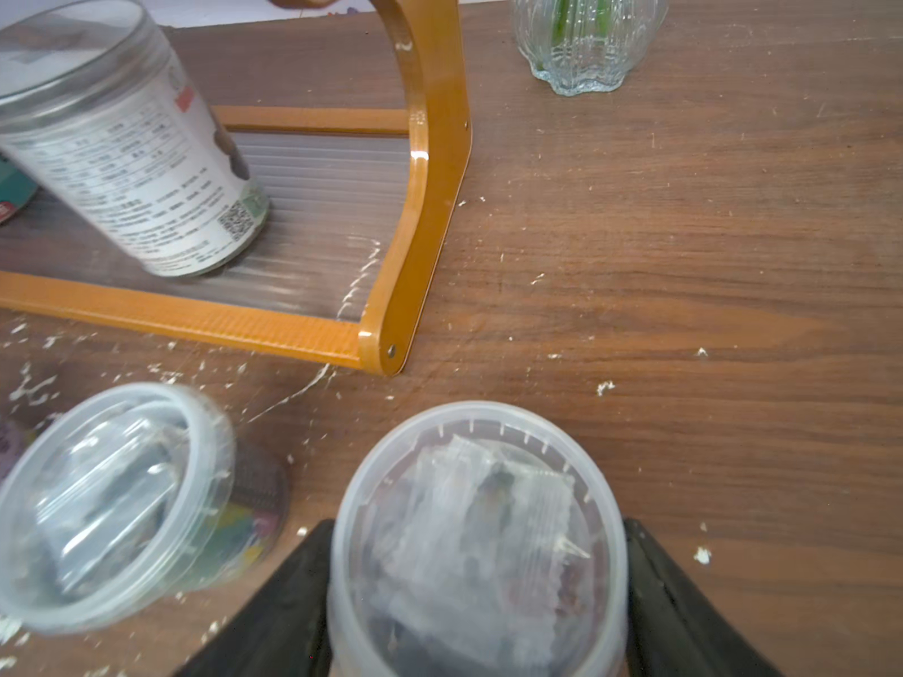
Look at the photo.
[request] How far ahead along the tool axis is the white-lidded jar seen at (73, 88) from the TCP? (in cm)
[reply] 10.8
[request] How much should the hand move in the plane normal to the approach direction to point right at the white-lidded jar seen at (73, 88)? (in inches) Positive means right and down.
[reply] [-6.2, -3.9]
